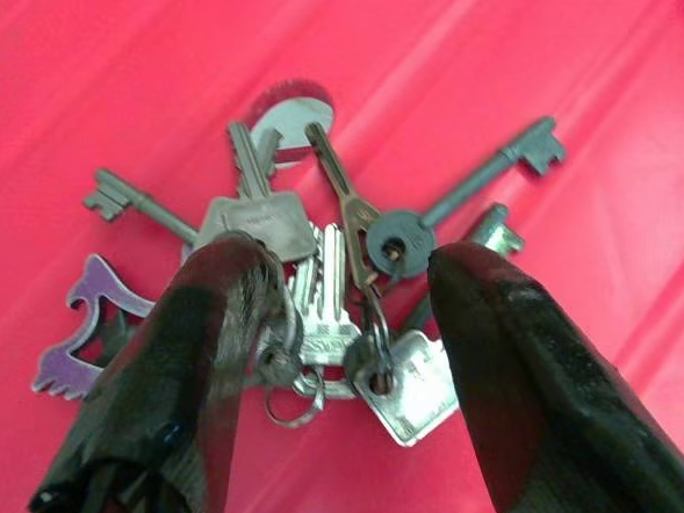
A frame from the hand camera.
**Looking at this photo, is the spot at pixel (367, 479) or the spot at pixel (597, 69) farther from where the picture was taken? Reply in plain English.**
Checking the spot at pixel (367, 479) against the spot at pixel (597, 69), the farther from the camera turns out to be the spot at pixel (597, 69).

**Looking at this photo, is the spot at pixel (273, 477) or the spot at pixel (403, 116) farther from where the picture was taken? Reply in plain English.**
Checking the spot at pixel (273, 477) against the spot at pixel (403, 116), the farther from the camera turns out to be the spot at pixel (403, 116).

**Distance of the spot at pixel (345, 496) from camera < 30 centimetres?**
Yep

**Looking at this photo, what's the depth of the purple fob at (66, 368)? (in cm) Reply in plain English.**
The purple fob at (66, 368) has a depth from the camera of 12.0 centimetres.

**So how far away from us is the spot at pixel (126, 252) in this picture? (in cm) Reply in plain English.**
The estimated depth of the spot at pixel (126, 252) from the camera is 13.4 centimetres.

